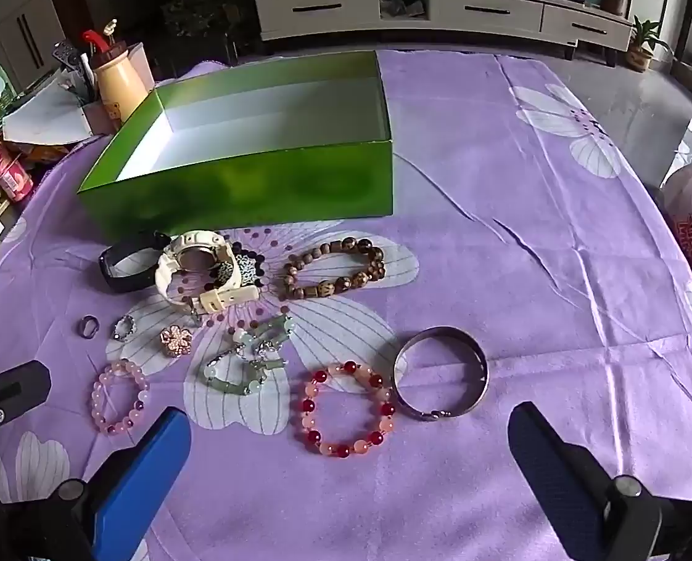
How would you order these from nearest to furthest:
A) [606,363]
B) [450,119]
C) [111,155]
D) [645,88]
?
[606,363] < [111,155] < [450,119] < [645,88]

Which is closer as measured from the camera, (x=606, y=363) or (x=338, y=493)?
(x=338, y=493)

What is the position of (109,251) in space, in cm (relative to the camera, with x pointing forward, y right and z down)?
(29.3, -21.2, -2.8)

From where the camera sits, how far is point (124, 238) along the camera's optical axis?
0.32m

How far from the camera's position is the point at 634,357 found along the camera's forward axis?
0.693 ft

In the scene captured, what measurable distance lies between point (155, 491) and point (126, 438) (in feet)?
0.59

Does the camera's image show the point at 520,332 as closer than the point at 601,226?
Yes

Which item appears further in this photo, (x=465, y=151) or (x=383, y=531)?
(x=465, y=151)

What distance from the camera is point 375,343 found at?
0.800 feet

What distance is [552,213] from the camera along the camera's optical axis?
0.983 ft

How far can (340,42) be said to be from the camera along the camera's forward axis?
1.70 meters

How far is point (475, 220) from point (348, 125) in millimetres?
189

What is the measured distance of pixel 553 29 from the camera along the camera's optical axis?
1.46m

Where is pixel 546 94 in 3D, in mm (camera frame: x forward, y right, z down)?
(441, 283, -270)

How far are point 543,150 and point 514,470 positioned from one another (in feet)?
1.07

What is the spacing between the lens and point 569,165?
33.9cm

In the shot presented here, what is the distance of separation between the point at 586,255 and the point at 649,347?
9.4 centimetres

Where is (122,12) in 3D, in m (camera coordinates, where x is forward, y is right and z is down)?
(2.237, -1.936, -2.366)

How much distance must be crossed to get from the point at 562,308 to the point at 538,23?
2.01 metres

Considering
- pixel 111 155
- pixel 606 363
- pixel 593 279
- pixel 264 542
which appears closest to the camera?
pixel 264 542

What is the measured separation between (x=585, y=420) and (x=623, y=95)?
2061 mm

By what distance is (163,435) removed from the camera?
8.7 cm

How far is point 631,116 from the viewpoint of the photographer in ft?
4.56
